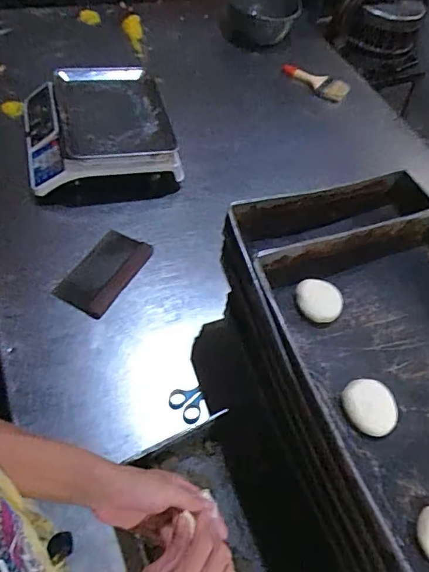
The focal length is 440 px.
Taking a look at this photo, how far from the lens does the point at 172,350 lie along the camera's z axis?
0.822 metres

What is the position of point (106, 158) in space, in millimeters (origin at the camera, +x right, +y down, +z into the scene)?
(-229, -272, 935)

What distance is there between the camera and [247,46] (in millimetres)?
1467

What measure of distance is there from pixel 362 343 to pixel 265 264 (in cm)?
18.0

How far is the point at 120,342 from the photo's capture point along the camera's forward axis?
0.813 meters

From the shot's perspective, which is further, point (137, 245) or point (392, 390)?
point (137, 245)

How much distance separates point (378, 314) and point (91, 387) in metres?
0.486

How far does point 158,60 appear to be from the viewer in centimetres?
138.1

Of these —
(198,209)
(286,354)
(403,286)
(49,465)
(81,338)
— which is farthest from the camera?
(198,209)

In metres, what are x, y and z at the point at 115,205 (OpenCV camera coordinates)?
(-0.224, -0.182, 0.991)

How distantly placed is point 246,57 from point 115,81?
0.571m

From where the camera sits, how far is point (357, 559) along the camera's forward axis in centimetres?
52.7

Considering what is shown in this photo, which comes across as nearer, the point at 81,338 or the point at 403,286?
the point at 403,286

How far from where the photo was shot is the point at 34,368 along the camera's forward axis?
75.7 cm

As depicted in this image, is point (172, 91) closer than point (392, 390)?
No

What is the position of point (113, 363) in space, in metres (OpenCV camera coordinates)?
(-0.181, 0.138, 0.785)

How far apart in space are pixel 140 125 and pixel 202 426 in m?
0.691

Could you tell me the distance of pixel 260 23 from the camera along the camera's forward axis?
1388 millimetres

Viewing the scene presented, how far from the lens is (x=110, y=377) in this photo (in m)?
0.767

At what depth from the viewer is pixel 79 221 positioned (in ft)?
3.147

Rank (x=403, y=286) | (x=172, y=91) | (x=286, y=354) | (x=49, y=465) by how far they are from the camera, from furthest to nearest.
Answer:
(x=172, y=91)
(x=403, y=286)
(x=286, y=354)
(x=49, y=465)

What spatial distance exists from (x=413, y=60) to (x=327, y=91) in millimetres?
562

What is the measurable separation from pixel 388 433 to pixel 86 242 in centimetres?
68.1
